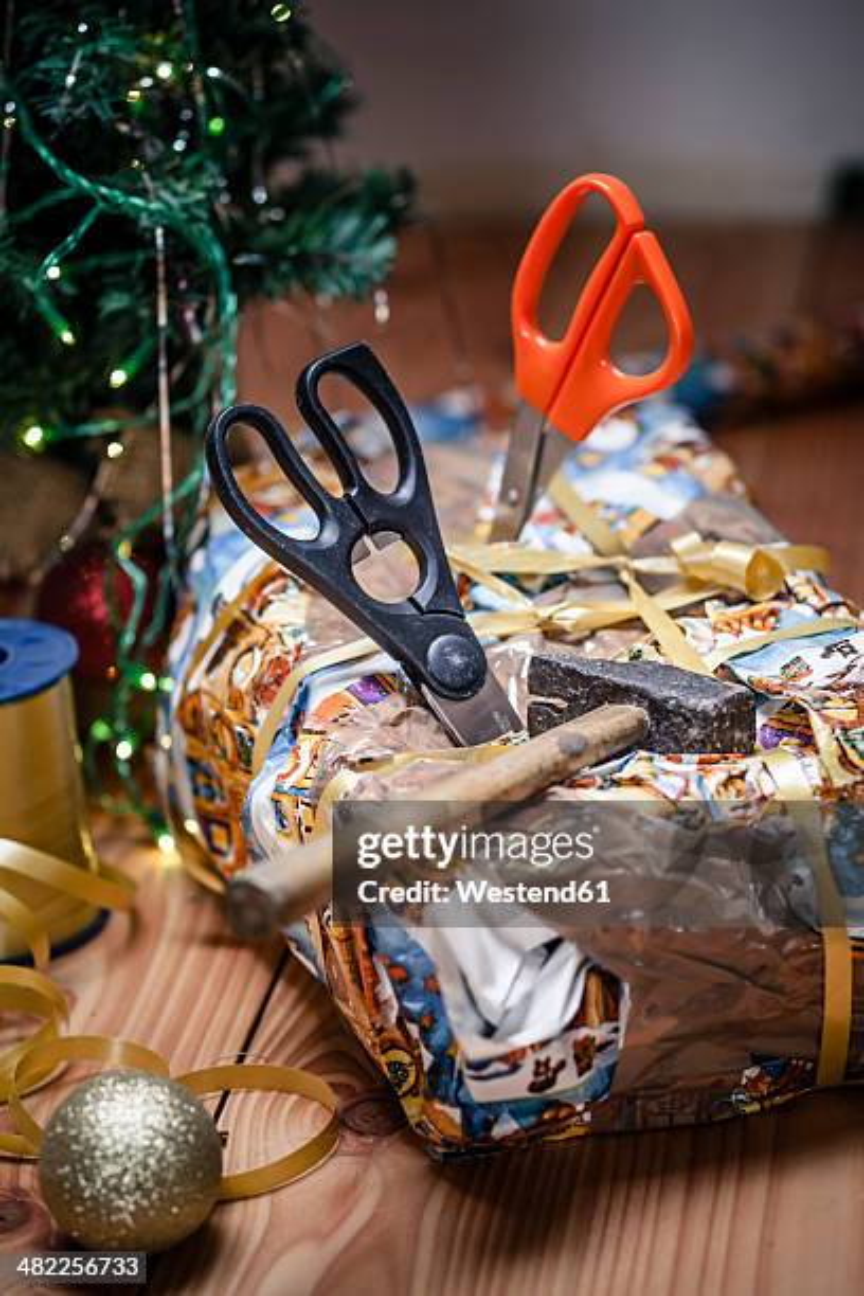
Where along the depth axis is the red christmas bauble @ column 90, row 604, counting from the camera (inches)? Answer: 48.8 inches
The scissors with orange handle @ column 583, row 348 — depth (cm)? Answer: 110.8 centimeters
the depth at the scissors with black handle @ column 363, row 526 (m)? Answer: 1.034 meters
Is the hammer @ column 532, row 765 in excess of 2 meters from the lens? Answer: no
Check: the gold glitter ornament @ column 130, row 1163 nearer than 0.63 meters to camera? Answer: no
